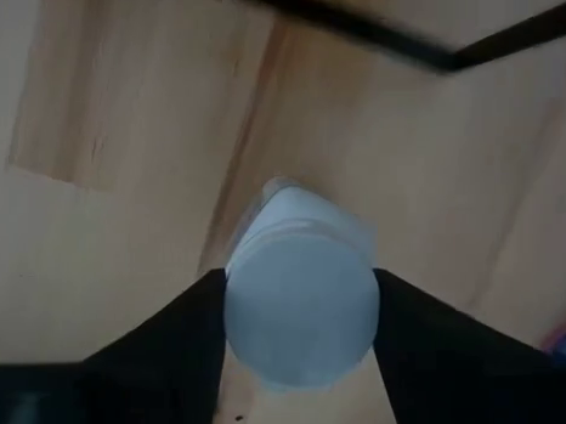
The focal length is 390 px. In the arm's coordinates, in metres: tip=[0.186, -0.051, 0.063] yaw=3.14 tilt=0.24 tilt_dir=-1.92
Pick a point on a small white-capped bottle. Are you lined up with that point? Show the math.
Small white-capped bottle: at (299, 303)
Where the gripper would land: (300, 290)
Gap right in the image ~ -0.003 m
Gap up in the image ~ 0.002 m
Image right, in the arm's axes = (cos(yaw), sin(yaw)) = (cos(3.14), sin(3.14)) = (-1.000, 0.002)
Image up, in the arm's axes = (-sin(yaw), cos(yaw)) = (-0.002, -1.000)
Move = gap right * image right + gap up * image up = -0.003 * (-1.000, 0.002) + 0.002 * (-0.002, -1.000) = (0.003, -0.002) m
New position = tip + move = (0.186, -0.051) + (0.003, -0.002) = (0.189, -0.053) m
Length of the move = sqrt(0.003**2 + (-0.002)**2) = 0.004 m
Lined up (within 0.02 m)? 0.004 < 0.02, so yes
